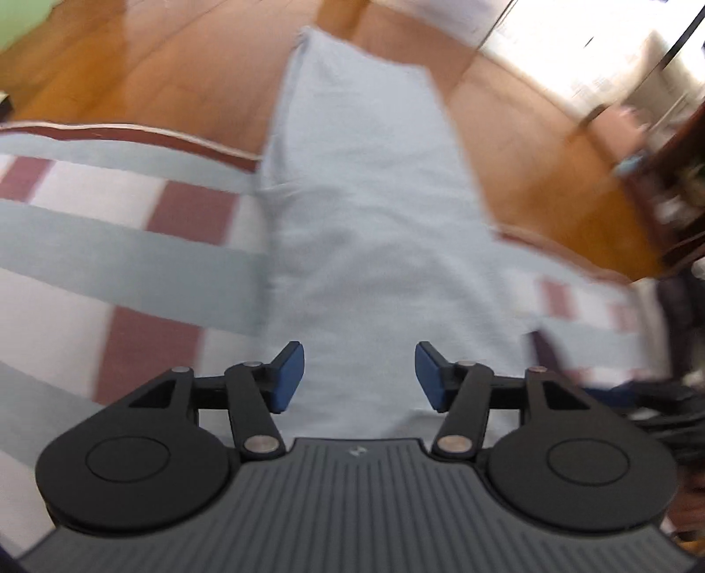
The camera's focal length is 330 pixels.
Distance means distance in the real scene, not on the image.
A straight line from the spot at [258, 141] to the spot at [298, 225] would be 11.2 cm long.
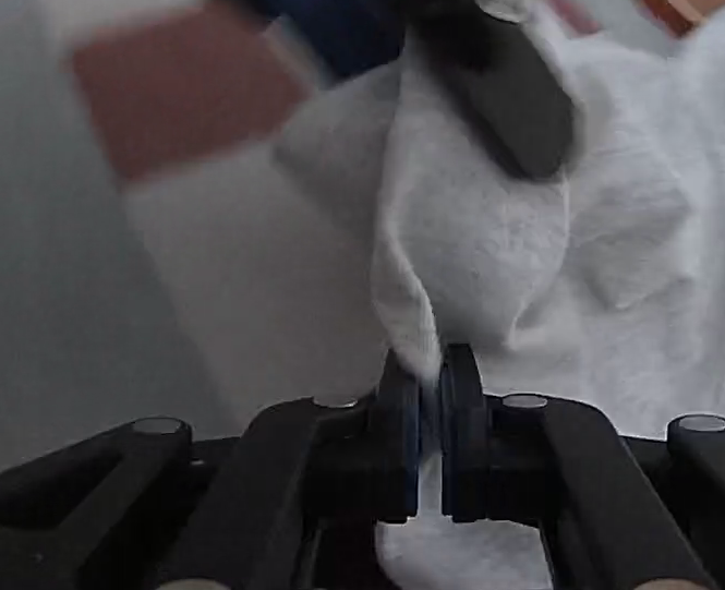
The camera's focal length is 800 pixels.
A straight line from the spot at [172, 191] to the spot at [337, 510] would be 17.4 cm long.
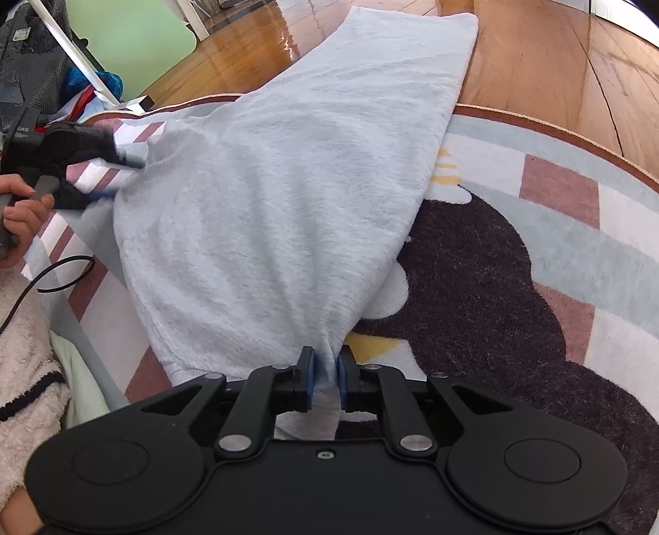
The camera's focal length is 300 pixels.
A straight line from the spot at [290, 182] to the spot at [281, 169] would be 2.2 cm long.
